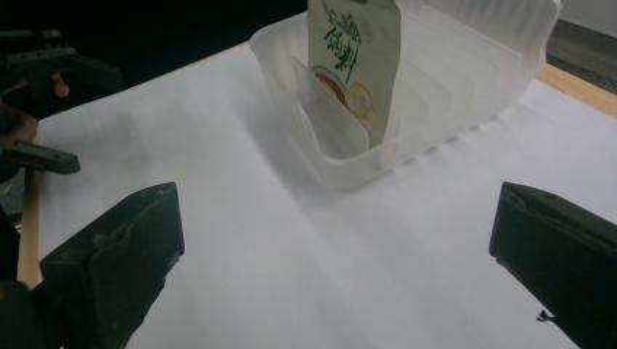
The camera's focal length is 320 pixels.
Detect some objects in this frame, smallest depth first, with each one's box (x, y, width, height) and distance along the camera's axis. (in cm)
- tea packet: [307, 0, 93, 147]; 23.0 cm
- translucent plastic bin: [250, 0, 312, 190]; 28.1 cm

